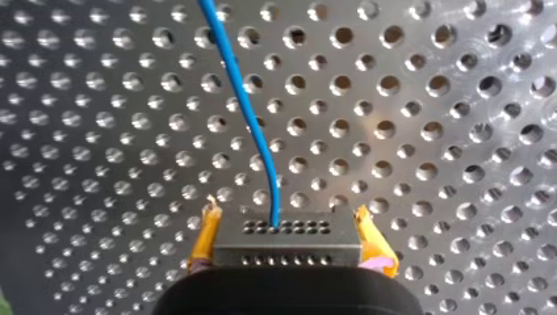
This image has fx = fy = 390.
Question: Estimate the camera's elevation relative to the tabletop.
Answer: The camera is at 175 millimetres.

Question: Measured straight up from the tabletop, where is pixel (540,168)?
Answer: It's 0 millimetres up.

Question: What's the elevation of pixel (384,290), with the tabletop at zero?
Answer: Its height is 113 millimetres.

